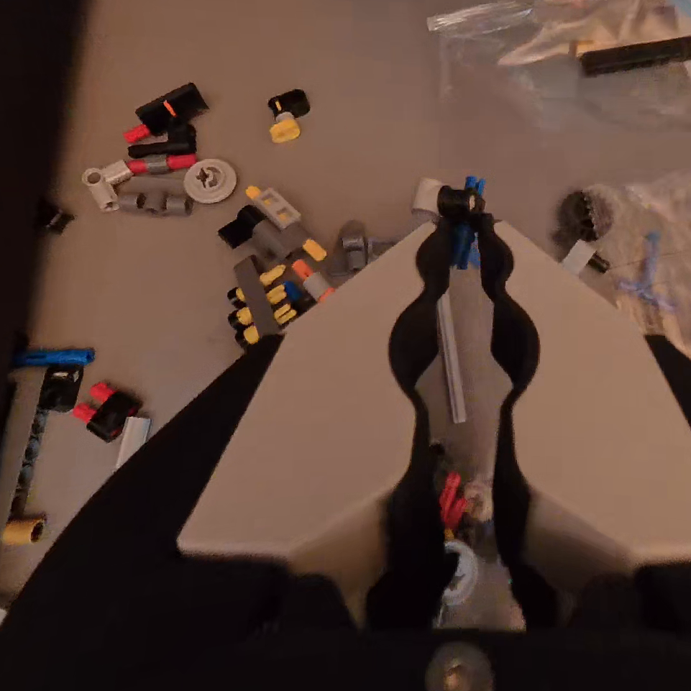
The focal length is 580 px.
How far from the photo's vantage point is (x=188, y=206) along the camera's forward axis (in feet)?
0.759

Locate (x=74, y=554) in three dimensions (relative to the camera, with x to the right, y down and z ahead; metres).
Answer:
(-0.027, 0.021, 0.073)

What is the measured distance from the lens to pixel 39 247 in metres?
0.240

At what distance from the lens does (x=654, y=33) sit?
225 mm

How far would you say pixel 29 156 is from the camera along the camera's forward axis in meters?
0.231

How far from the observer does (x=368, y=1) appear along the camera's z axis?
0.248 metres

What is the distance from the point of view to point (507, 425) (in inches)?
3.05

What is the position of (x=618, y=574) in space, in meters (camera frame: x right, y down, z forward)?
(0.030, 0.024, 0.061)

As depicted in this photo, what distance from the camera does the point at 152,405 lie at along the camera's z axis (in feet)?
0.729

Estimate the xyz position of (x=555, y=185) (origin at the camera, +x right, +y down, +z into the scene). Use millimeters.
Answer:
(87, -67, 219)

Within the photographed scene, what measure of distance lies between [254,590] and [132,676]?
1.2cm

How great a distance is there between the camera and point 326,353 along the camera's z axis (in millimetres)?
93

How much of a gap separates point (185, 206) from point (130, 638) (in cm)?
18.7

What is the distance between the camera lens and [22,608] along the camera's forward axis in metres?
0.069
